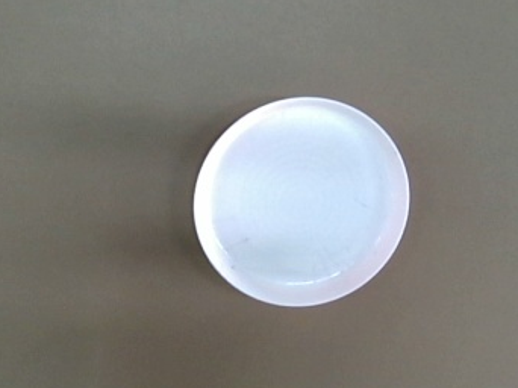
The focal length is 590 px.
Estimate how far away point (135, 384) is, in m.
0.559
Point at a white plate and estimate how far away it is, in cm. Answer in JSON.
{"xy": [302, 185], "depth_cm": 51.1}
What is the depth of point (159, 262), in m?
0.525
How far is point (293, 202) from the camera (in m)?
0.515
